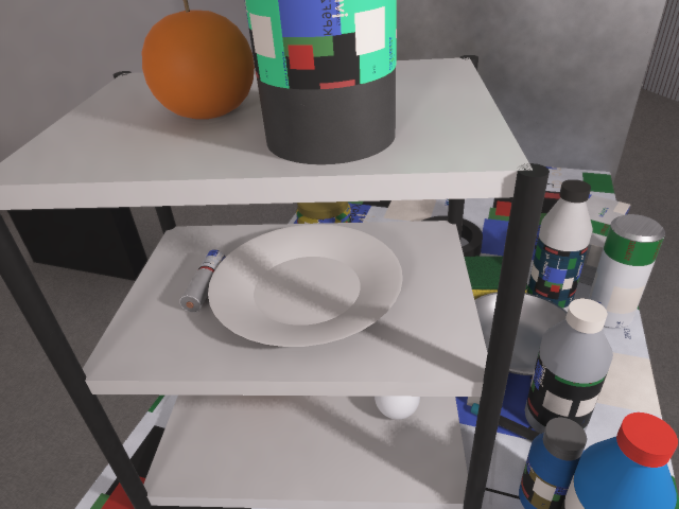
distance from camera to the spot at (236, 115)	33.8 centimeters
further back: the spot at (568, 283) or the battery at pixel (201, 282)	the spot at (568, 283)
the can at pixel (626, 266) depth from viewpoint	55.6 centimeters
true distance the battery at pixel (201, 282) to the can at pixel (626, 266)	45.3 centimeters
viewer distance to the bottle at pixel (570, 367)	43.7 centimeters
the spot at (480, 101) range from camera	33.1 centimeters
